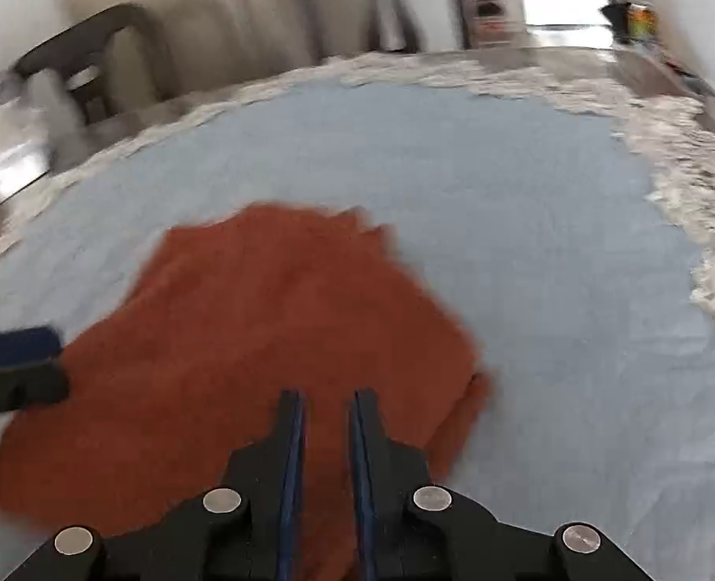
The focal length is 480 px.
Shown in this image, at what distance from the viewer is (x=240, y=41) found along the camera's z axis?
3.442 ft

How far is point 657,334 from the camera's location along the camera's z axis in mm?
187

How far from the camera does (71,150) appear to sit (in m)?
0.631

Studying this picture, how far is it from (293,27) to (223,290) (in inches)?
40.75

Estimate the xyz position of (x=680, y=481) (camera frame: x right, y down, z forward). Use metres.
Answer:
(0.119, 0.069, 0.138)

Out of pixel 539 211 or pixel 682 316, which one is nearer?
pixel 682 316

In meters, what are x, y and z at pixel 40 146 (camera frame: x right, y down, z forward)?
(-0.468, -0.215, 0.584)

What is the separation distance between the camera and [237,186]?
1.203 feet

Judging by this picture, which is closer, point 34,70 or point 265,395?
point 265,395

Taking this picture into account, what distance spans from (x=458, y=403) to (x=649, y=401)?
8.0 centimetres

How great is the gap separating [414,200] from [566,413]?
170mm

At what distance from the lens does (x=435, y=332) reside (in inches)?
7.35

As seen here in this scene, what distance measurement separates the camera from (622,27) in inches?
97.36

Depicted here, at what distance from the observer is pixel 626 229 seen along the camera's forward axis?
0.237 m

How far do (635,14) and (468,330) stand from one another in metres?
3.138

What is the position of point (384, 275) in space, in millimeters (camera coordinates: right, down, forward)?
(11, -6, 205)

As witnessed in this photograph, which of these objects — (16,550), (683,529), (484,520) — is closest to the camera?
(484,520)

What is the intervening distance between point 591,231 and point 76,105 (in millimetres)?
987

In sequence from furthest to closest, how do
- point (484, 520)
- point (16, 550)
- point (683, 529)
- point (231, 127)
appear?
point (231, 127), point (16, 550), point (683, 529), point (484, 520)

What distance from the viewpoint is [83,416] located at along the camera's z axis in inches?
6.99

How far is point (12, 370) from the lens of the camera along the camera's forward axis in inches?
5.81

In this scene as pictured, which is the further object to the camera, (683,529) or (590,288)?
(590,288)

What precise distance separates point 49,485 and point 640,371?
0.250m
